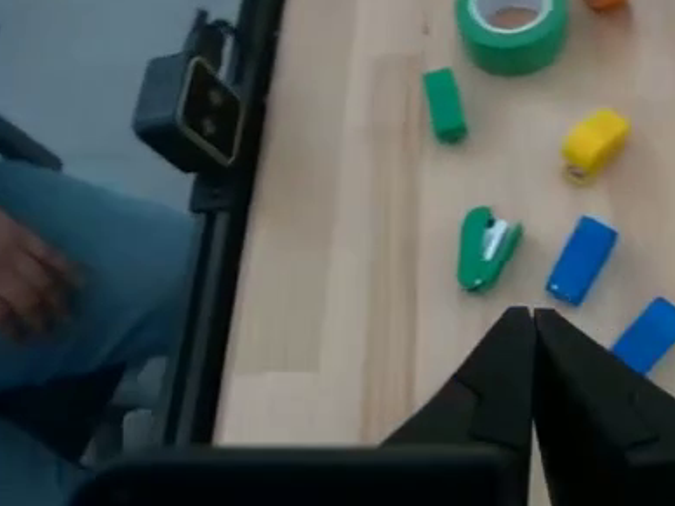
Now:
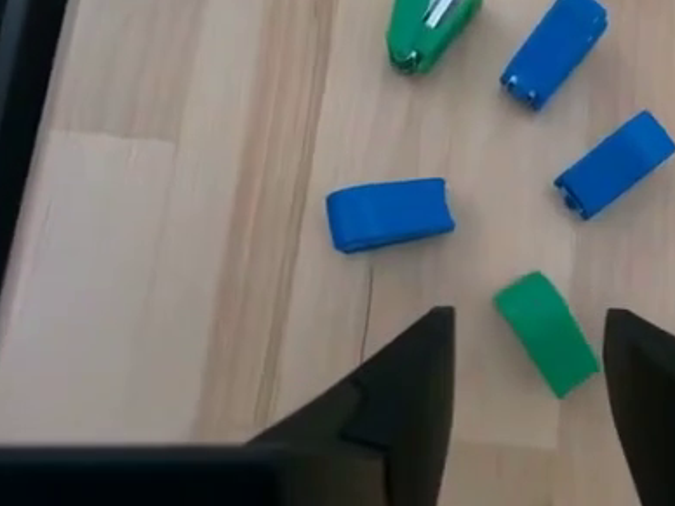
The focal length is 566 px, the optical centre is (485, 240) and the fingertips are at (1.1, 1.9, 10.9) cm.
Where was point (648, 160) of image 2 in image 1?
[669, 335]
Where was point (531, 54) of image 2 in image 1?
[563, 269]
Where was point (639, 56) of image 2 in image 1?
[650, 250]
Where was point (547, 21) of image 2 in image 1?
[570, 244]
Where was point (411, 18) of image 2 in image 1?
[473, 257]
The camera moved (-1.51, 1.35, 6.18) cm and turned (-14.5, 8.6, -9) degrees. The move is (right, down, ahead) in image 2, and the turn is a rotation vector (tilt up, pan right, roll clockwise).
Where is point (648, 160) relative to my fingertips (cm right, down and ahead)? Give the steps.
Match in image 1: (669, 335)
Lens distortion: small
Corrected for the turn = (669, 335) rotated by (14.5, -8.6, 9) degrees = (572, 210)
Parallax in x = 572 - 648 = -76 px
Pixels from centre = 572 - 485 = 87 px
Depth = (focal length * move right - pixels from centre * move ahead) / parallax = (566 * (-1.51) - 87 * 6.18) / (-76) = (-854.66 - 537.66) / (-76) = -1392.32 / (-76) = 18.3 cm
Right of the camera = (x - centre x) * depth / focal length = (648 - 485) * 18.3 / 566 = 5.3 cm
Down from the camera = (y - centre y) * depth / focal length = (160 - 240) * 18.3 / 566 = -2.6 cm
From the fingertips = (right, down, depth) - fingertips = (5.3, -2.6, 18.3) - (1.1, 1.9, 10.9) = (4.2, -4.5, 7.4) cm
Between the fingers? no
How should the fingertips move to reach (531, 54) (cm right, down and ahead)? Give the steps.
Match in image 1: (563, 269)
Lens distortion: small
Corrected for the turn = (563, 269) rotated by (14.5, -8.6, 9) degrees = (484, 130)
Parallax in y = 130 - 54 = 76 px
Pixels from centre = 130 - 240 = -110 px
Depth = (focal length * move down - pixels from centre * move ahead) / parallax = (566 * 1.35 - (-110) * 6.18) / 76 = (764.1 - (-679.8)) / 76 = 1443.9 / 76 = 19.0 cm
Right of the camera = (x - centre x) * depth / focal length = (531 - 485) * 19.0 / 566 = 1.5 cm
Down from the camera = (y - centre y) * depth / focal length = (54 - 240) * 19.0 / 566 = -6.2 cm
From the fingertips = (right, down, depth) - fingertips = (1.5, -6.2, 19.0) - (1.1, 1.9, 10.9) = (0.4, -8.1, 8.1) cm
Between the fingers? no
